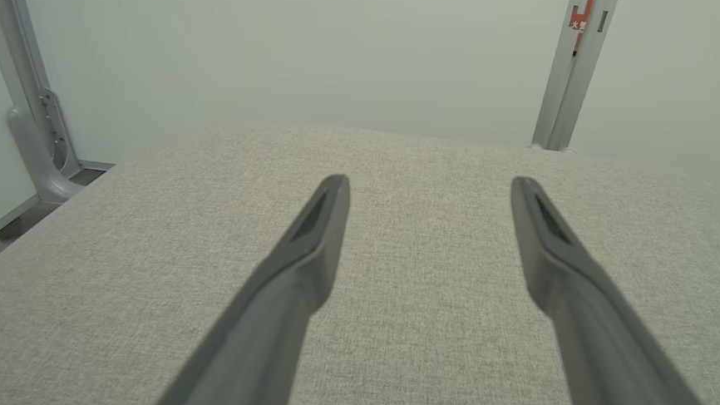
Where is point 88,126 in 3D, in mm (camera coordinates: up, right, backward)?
(161, -565, -909)

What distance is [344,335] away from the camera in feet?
0.792

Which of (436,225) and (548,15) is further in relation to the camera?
(548,15)

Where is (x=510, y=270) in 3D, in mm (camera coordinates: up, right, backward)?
(-48, 106, -278)

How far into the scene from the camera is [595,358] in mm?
61

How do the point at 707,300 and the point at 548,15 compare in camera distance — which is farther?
the point at 548,15

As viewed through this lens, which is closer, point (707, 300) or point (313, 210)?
point (313, 210)

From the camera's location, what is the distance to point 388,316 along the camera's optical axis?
0.821ft

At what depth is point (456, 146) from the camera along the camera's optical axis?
0.447 m

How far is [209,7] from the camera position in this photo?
0.724 meters

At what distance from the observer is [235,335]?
67 millimetres

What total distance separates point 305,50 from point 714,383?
71.7 cm

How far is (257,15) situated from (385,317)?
2.112ft

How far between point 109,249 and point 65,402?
0.117 meters

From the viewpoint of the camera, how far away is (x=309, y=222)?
9.1cm

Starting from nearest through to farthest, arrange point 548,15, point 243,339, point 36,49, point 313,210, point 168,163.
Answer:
point 243,339 → point 313,210 → point 168,163 → point 548,15 → point 36,49

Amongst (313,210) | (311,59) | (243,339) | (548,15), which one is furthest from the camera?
(311,59)

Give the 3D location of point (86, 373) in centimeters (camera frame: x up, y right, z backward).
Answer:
(-8.7, -13.8, -23.0)

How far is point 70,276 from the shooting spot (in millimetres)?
290

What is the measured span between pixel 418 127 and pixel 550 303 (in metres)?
0.723

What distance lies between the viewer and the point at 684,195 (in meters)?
0.369

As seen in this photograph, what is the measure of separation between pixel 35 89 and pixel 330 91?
0.589m

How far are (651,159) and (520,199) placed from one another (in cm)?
83.1
